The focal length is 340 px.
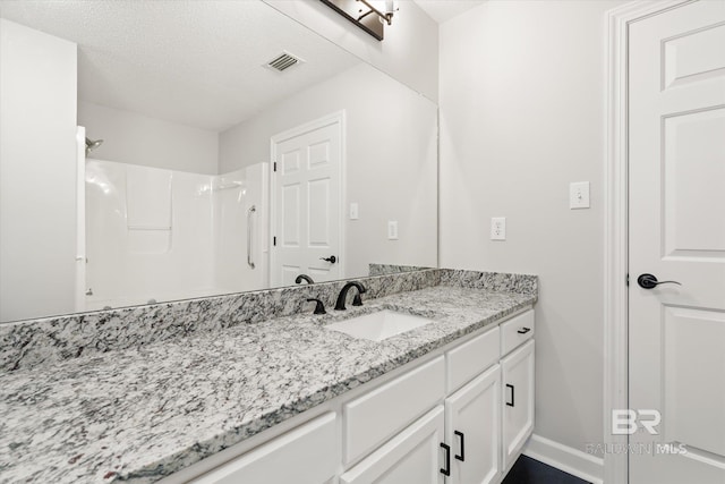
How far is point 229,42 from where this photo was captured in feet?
3.73

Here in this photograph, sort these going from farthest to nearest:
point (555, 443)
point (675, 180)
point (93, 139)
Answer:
point (555, 443), point (675, 180), point (93, 139)

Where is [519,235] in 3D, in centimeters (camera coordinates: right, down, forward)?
(82, -4, 177)

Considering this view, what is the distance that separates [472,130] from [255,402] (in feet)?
5.98

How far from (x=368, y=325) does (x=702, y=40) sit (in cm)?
172

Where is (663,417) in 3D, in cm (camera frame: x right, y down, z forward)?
(125, 73, 141)

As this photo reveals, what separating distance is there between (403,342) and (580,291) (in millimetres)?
1123

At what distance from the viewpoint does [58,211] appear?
82cm

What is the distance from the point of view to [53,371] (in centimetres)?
74

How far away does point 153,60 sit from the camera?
0.98 meters

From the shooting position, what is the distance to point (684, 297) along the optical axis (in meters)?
1.35

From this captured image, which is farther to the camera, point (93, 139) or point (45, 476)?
point (93, 139)

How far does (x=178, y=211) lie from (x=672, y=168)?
1.87 m

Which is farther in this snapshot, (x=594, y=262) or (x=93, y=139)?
(x=594, y=262)

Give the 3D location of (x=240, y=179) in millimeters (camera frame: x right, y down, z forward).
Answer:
(-429, -219, 1188)

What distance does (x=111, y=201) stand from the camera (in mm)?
908

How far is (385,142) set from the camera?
5.98ft

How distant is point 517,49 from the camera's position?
1.78m

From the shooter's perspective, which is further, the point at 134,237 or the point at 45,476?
the point at 134,237

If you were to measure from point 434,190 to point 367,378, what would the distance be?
150cm

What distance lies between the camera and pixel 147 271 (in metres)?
0.97

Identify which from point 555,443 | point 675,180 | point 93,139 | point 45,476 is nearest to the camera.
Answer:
point 45,476

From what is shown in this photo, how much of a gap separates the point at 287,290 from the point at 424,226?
1007 millimetres
